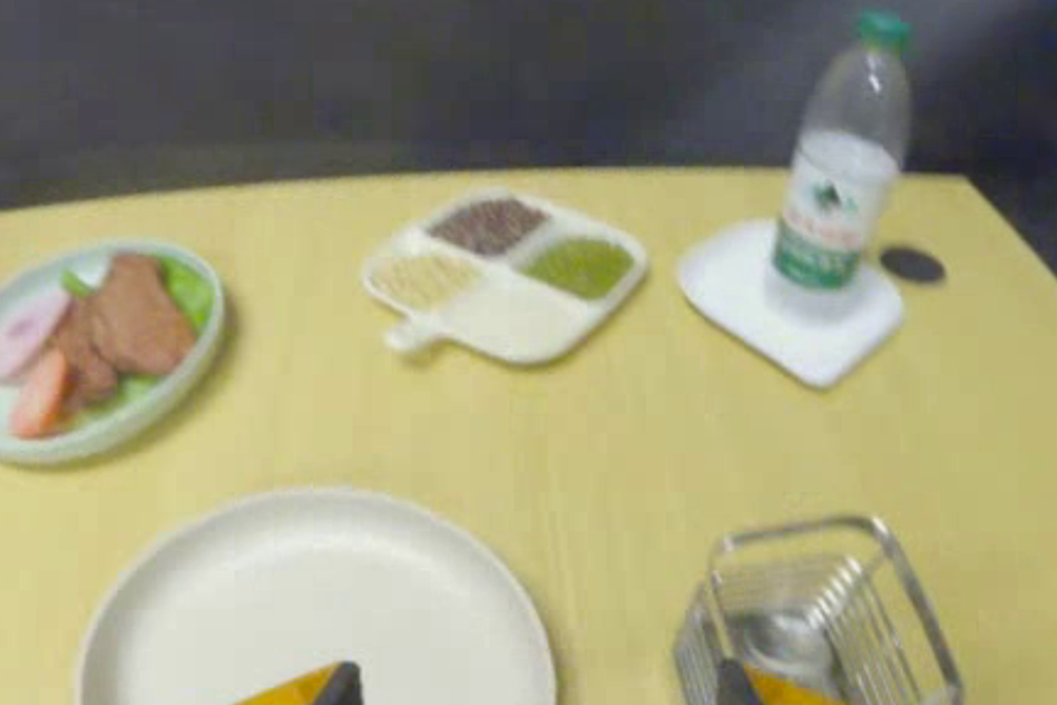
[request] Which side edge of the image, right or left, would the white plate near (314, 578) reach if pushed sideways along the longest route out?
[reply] Right.
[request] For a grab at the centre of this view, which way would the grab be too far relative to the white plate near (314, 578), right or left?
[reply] Right.
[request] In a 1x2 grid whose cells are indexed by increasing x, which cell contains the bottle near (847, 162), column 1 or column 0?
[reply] Column 1.
